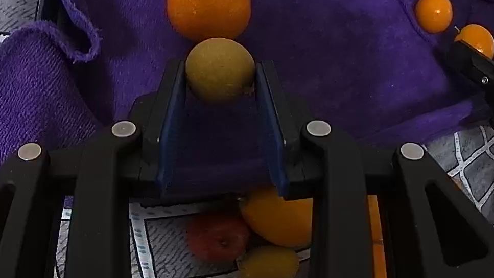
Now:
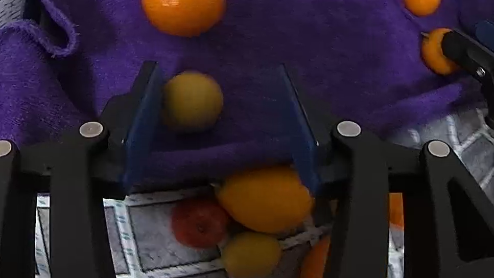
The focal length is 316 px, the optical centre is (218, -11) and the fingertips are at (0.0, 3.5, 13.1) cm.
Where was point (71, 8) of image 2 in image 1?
[90, 9]
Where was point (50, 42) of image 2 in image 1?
[70, 46]
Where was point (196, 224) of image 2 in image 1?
[217, 238]
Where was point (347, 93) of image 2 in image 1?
[359, 109]
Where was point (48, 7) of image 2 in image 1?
[68, 8]
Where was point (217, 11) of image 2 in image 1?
[244, 20]
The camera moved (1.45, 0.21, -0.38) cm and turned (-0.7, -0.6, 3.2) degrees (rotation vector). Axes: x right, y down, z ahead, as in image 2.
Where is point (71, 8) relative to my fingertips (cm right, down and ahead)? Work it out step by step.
Same point in image 1: (90, 9)
Lens distortion: too large to triangulate
Estimated depth ~ 14.2 cm
Right of the camera ~ -7.2 cm
Down from the camera ~ 0.9 cm
From the fingertips = (right, down, depth) - fingertips = (-7.2, 0.9, 14.2) - (0.0, 3.5, 13.1) = (-7.2, -2.6, 1.1) cm
Between the fingers? no
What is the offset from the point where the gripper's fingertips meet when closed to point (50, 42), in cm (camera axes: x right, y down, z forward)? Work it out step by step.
Same point in image 1: (70, 46)
Lens distortion: too large to triangulate
Estimated depth ~ 11.5 cm
Right of the camera ~ -6.9 cm
Down from the camera ~ 2.2 cm
From the fingertips = (right, down, depth) - fingertips = (-6.9, 2.2, 11.5) - (0.0, 3.5, 13.1) = (-6.9, -1.3, -1.6) cm
Between the fingers? no
